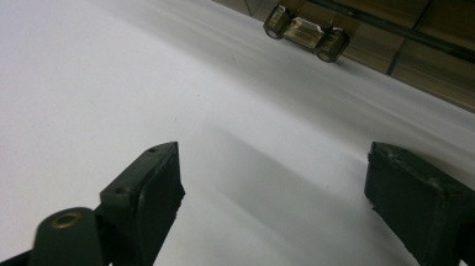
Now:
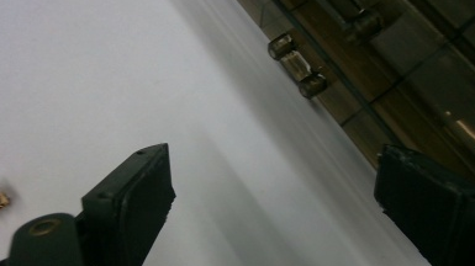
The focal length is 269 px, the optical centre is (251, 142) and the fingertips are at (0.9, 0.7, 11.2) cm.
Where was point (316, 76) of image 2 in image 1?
[331, 33]
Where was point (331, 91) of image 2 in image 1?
[356, 40]
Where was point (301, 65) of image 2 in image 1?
[310, 31]
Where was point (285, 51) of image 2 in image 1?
[285, 24]
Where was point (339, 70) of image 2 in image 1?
[355, 10]
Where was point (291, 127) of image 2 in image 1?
[329, 102]
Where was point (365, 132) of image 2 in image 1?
[423, 66]
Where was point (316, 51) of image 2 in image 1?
[319, 4]
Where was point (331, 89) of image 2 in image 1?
[355, 38]
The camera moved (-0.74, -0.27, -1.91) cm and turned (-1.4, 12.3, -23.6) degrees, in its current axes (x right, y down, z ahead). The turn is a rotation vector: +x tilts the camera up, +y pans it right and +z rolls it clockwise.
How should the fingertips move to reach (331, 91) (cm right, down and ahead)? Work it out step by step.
Same point in image 1: (356, 40)
Lens distortion: small
Without the rotation = (356, 40) rotated by (1.4, -12.3, 23.6) degrees = (326, 76)
Parallax in y = 76 - 91 = -15 px
Pixels from centre = 76 - 142 = -66 px
Depth = (focal length × move down - pixels from centre × move ahead) / parallax = (269 × (-0.27) - (-66) × (-1.91)) / (-15) = (-72.63 - 126.06) / (-15) = -198.69 / (-15) = 13.2 cm
Right of the camera = (x - centre x) × depth / focal length = (331 - 251) × 13.2 / 269 = 3.9 cm
Down from the camera = (y - centre y) × depth / focal length = (91 - 142) × 13.2 / 269 = -2.5 cm
Offset = (right, down, depth) - fingertips = (3.9, -2.5, 13.2) - (0.9, 0.7, 11.2) = (3.0, -3.2, 2.0) cm
Would the fingertips close on that exact spot? no
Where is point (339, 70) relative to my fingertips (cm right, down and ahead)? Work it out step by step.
Same point in image 1: (355, 10)
Lens distortion: small
Without the rotation = (355, 10) rotated by (1.4, -12.3, 23.6) degrees = (337, 50)
Parallax in y = 50 - 70 = -20 px
Pixels from centre = 50 - 142 = -92 px
Depth = (focal length × move down - pixels from centre × move ahead) / parallax = (269 × (-0.27) - (-92) × (-1.91)) / (-20) = (-72.63 - 175.72) / (-20) = -248.35 / (-20) = 12.4 cm
Right of the camera = (x - centre x) × depth / focal length = (339 - 251) × 12.4 / 269 = 4.1 cm
Down from the camera = (y - centre y) × depth / focal length = (70 - 142) × 12.4 / 269 = -3.3 cm
Offset = (right, down, depth) - fingertips = (4.1, -3.3, 12.4) - (0.9, 0.7, 11.2) = (3.2, -4.0, 1.2) cm
Would the fingertips close on that exact spot? no
